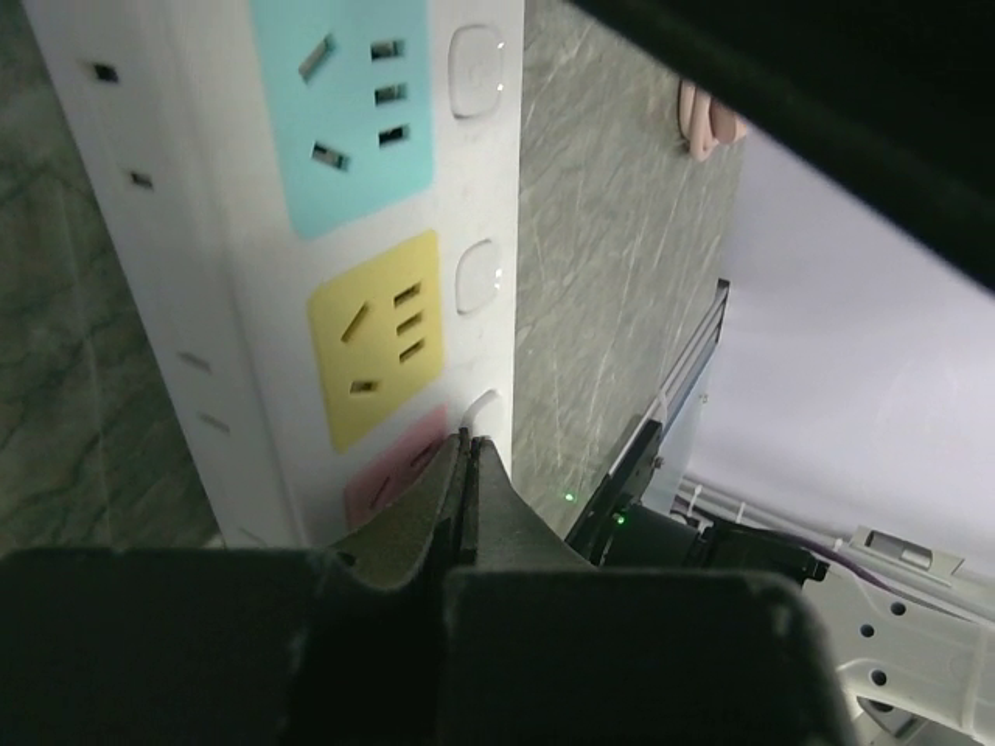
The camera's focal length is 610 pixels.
The socket at (x=187, y=233) sits 84 millimetres from the gripper's fingertips.
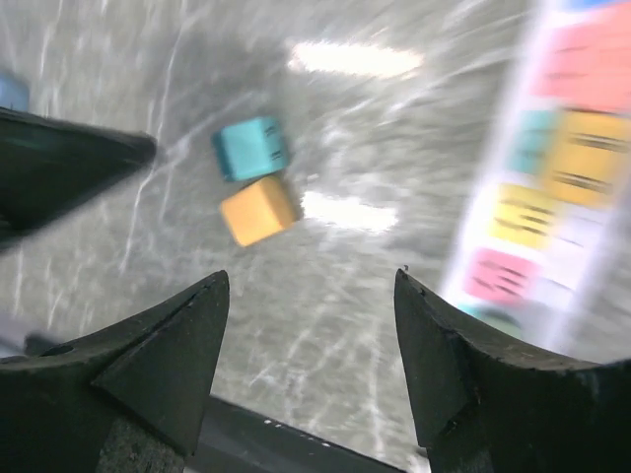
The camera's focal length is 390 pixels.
The socket at (x=577, y=229) sits 167 millimetres from the gripper's fingertips.
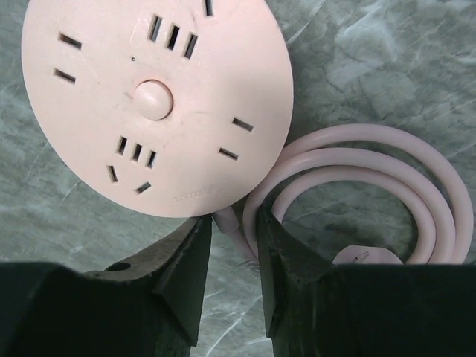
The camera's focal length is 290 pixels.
The round pink outlet disc at (x=152, y=97) sits 70 millimetres from the gripper's fingertips.
